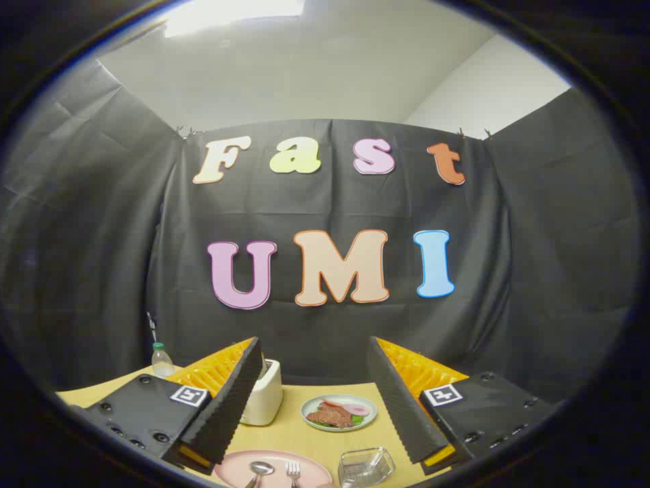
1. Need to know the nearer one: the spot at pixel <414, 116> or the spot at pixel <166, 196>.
The spot at pixel <166, 196>
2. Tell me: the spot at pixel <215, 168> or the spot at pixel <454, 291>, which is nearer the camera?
The spot at pixel <454, 291>
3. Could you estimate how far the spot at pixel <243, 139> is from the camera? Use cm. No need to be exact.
99 cm
